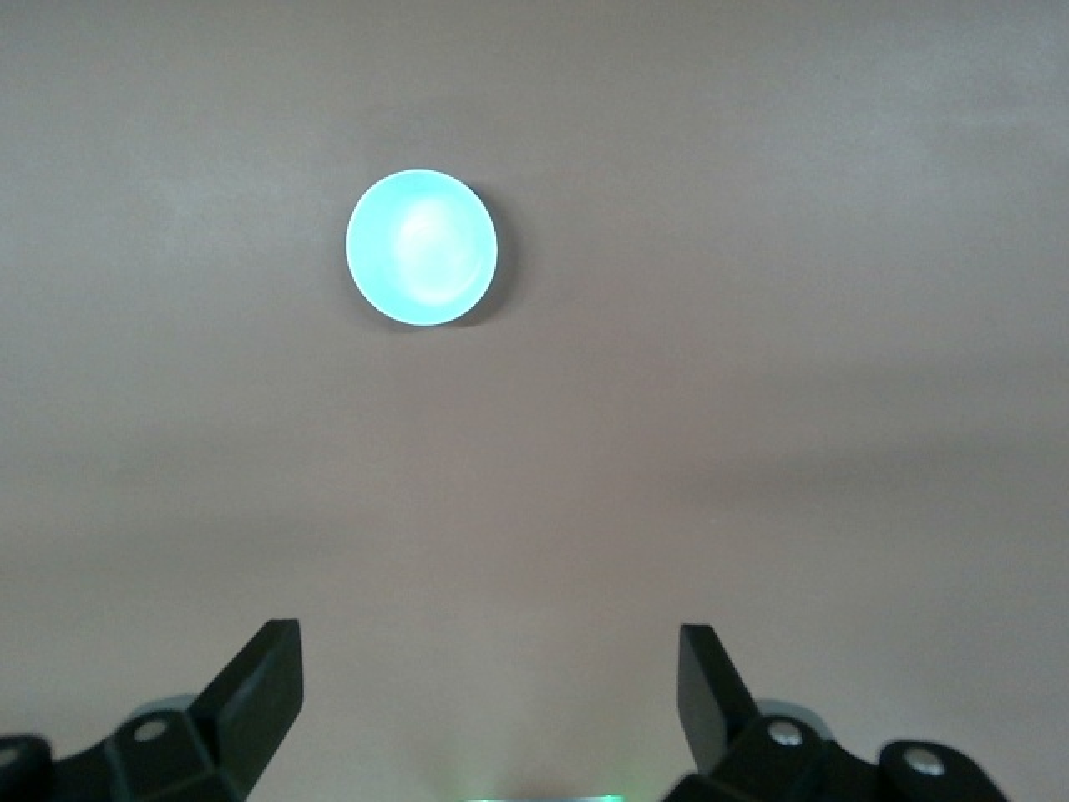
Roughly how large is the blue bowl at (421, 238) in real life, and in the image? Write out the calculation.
Physical size ≈ 12.3 cm
Opposite edges: (421, 169), (421, 324)
Apparent size = 324 - 169 = 155 px
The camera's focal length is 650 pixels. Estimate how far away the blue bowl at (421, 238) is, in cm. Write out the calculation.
Depth = focal length * physical size / apparent size = 650 * 12.3 / 155 = 51.6 cm
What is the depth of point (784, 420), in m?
0.575
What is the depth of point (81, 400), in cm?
59.1
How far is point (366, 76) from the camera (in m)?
0.519
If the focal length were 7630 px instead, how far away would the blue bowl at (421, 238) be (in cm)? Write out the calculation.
Depth = focal length * physical size / apparent size = 7630 * 12.3 / 155 = 605.5 cm
